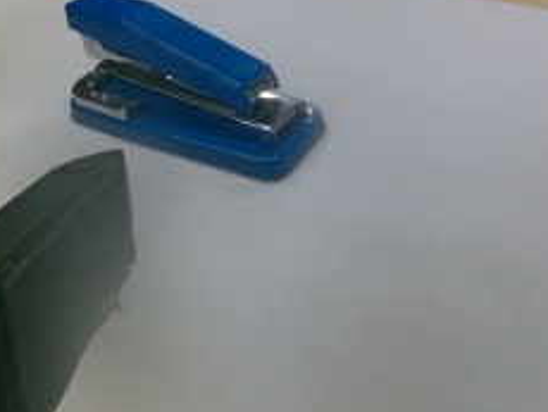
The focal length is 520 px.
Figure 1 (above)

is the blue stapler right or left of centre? left
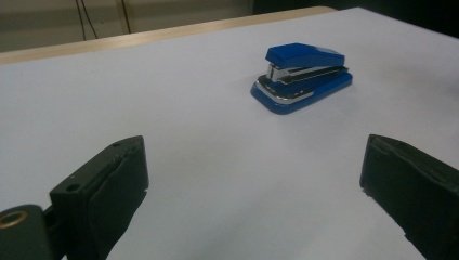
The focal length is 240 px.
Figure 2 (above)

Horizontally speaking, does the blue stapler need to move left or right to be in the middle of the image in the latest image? left
